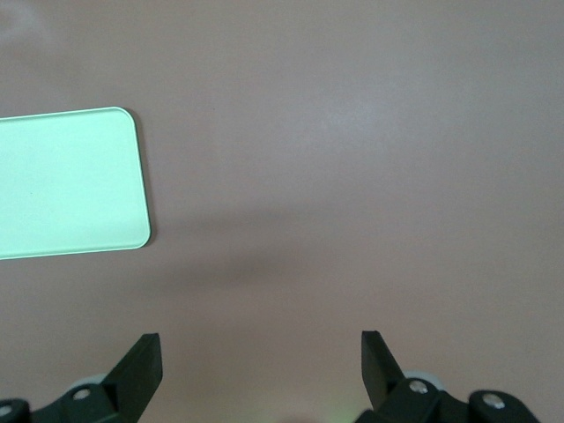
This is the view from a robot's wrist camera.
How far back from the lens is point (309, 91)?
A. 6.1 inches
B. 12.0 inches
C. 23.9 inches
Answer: C.
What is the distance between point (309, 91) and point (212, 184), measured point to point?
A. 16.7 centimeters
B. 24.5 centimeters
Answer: B.
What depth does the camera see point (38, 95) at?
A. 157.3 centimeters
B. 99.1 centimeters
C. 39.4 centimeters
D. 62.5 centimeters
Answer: D.
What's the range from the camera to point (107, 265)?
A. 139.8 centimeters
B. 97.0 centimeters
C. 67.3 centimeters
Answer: C.
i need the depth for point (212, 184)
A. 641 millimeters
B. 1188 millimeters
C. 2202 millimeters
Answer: A.
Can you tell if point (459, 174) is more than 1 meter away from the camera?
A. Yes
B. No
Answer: B.
